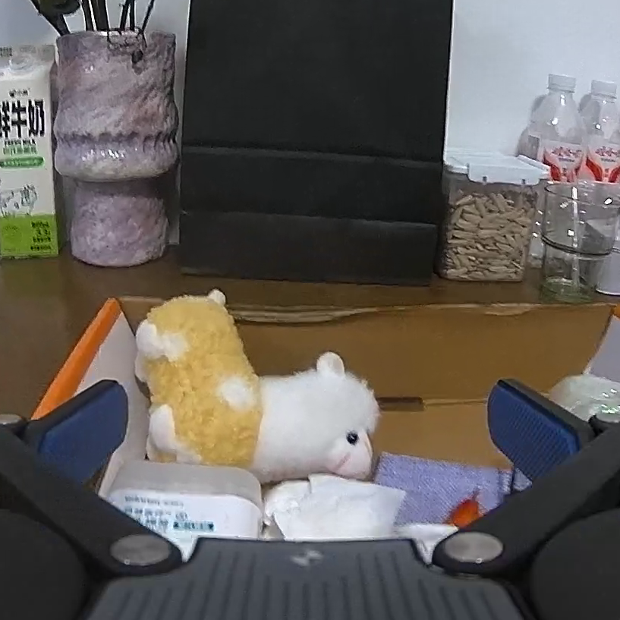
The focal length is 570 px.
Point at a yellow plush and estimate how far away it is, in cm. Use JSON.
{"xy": [206, 417], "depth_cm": 24.8}
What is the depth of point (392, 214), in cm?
54.9
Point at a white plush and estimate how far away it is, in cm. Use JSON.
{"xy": [319, 417], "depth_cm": 27.0}
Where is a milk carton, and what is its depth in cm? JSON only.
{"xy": [20, 84], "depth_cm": 52.9}
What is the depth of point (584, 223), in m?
0.559
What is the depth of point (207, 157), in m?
0.538
